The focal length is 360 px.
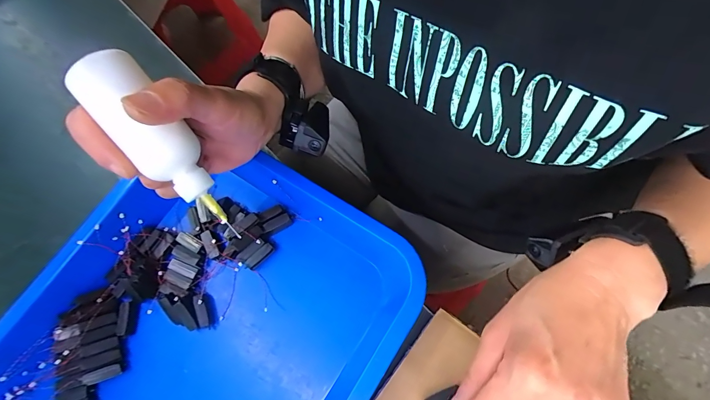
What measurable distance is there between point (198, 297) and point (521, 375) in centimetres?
24.8

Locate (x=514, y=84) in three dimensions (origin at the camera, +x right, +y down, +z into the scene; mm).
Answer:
(94, -68, 214)

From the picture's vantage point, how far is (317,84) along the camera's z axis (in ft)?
1.25

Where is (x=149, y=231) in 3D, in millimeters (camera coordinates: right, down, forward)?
(-186, 28, 330)

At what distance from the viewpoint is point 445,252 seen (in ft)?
1.53

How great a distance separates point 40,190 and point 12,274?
10.2 centimetres

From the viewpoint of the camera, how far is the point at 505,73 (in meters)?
0.21

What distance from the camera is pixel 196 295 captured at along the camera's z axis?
12.18 inches

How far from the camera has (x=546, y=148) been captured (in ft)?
0.74

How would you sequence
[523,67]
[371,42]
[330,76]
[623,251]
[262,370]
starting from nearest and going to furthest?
[523,67], [623,251], [371,42], [262,370], [330,76]

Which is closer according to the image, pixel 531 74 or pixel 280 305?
pixel 531 74

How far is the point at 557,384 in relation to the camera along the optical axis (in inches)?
7.51

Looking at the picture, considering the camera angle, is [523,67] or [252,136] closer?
[523,67]

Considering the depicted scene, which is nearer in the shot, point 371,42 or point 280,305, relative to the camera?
point 371,42

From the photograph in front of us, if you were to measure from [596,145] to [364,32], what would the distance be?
0.17 m

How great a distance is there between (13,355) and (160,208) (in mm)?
152

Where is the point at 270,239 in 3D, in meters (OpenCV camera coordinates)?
(-0.076, 0.035, 0.329)

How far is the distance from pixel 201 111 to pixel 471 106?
6.72 inches

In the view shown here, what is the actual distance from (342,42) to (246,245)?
18.7 cm

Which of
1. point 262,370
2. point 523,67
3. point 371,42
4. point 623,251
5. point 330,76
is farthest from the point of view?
point 330,76

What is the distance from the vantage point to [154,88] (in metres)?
0.19

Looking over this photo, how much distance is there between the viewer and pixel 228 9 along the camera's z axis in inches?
41.79

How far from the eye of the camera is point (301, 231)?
330 millimetres
